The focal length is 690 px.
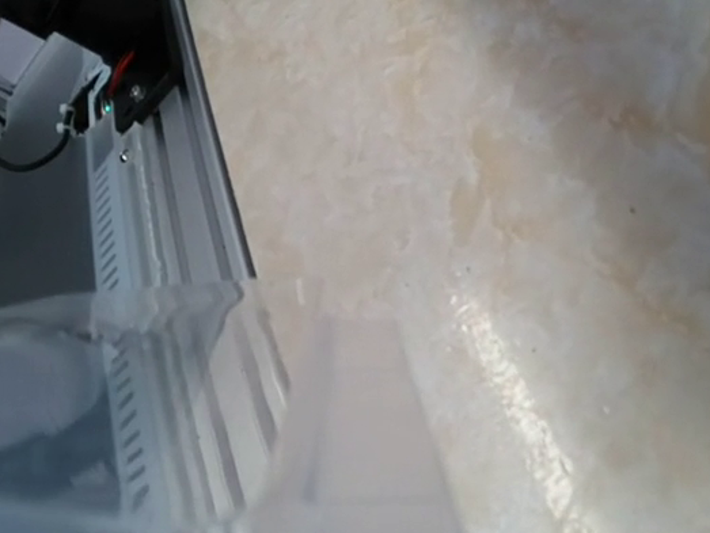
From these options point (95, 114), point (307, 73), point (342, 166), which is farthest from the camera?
point (95, 114)

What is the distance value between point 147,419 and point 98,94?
302mm

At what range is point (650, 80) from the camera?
0.227 metres

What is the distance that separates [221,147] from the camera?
0.395 meters

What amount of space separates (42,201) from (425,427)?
1.431ft

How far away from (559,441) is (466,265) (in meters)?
0.076

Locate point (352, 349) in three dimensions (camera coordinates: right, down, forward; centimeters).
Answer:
(-0.1, 3.4, 28.5)

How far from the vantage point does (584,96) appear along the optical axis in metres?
0.244

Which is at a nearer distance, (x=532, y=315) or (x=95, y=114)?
(x=532, y=315)

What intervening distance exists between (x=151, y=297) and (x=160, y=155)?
10.3 centimetres

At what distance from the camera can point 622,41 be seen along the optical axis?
9.41 inches

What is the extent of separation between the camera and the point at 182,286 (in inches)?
14.79

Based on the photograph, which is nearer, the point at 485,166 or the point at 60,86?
the point at 485,166

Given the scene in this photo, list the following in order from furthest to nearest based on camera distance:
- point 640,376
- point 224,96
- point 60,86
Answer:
point 60,86
point 224,96
point 640,376

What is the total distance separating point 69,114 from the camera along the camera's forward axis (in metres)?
0.564

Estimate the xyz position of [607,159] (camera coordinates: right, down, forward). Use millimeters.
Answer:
(88, -37, 231)

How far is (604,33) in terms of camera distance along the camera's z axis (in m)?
0.245

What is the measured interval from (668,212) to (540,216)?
47 millimetres

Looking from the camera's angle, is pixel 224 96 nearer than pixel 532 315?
No

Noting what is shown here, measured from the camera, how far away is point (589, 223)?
22.9cm

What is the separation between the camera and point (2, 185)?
64.5cm

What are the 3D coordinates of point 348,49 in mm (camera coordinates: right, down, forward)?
(-3, -111, 345)

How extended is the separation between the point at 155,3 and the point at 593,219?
0.411 meters
